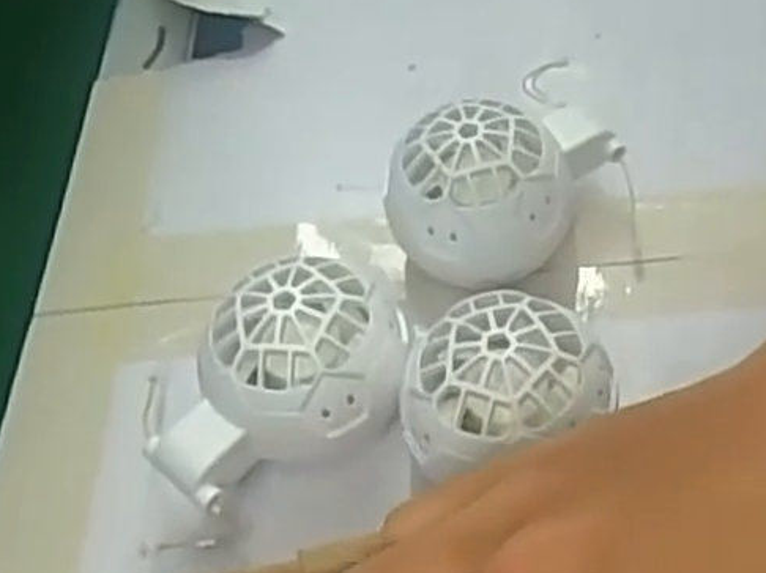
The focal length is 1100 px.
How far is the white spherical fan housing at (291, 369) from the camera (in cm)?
33.5
